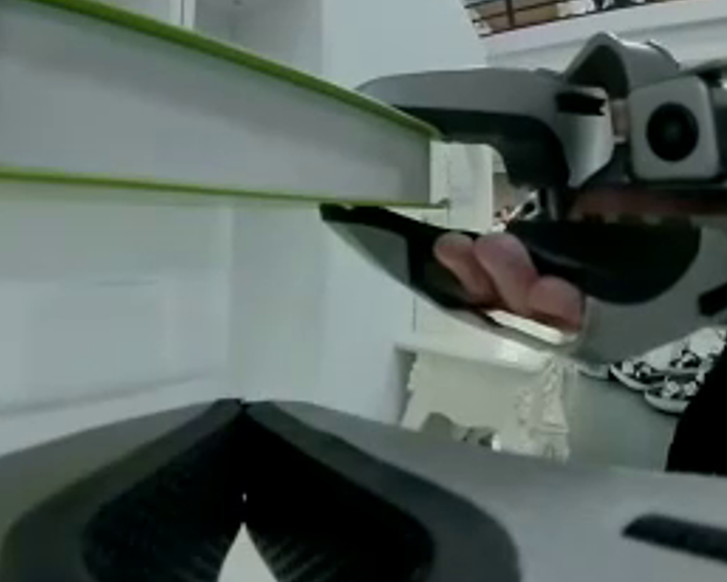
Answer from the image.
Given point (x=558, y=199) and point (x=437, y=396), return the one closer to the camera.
point (x=558, y=199)
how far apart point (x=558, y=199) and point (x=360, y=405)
118.9 cm
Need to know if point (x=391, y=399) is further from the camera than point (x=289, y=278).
yes
